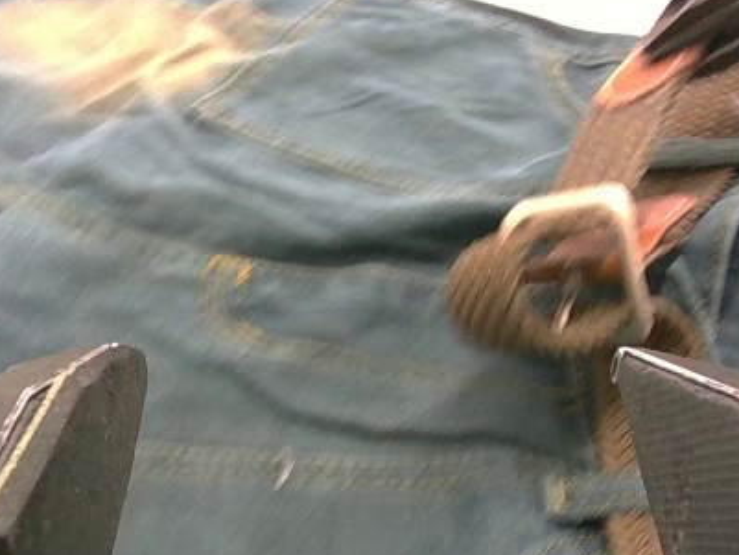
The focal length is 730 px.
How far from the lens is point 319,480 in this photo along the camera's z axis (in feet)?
0.706

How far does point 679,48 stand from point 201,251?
17.9 centimetres

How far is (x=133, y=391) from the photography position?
107mm

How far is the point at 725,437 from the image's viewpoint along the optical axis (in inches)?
3.17

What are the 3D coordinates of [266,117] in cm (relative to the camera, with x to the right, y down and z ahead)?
(-5.2, -7.9, 36.7)

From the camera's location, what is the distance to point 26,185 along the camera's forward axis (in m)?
0.313

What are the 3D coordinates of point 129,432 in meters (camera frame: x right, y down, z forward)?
(-0.036, 0.023, 0.105)

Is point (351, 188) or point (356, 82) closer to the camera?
point (351, 188)

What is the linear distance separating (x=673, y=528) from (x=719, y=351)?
16.6 centimetres

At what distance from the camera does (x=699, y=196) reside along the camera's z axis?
0.806 ft

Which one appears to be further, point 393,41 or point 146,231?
point 393,41

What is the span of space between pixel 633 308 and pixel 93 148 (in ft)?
0.822

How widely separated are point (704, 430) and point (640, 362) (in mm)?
23

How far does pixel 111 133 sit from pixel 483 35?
0.675ft

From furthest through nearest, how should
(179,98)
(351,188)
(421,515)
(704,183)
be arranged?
(179,98) → (351,188) → (704,183) → (421,515)

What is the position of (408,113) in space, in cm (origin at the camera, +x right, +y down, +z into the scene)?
(1.8, -7.9, 36.5)

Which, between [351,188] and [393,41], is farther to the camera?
[393,41]

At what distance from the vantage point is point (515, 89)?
0.377m

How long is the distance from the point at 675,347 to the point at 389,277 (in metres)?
0.102

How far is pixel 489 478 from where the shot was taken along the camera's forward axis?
8.30 inches

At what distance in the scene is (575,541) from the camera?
0.194 meters

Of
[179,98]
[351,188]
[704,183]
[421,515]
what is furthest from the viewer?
[179,98]

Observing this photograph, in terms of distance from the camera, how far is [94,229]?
289 millimetres
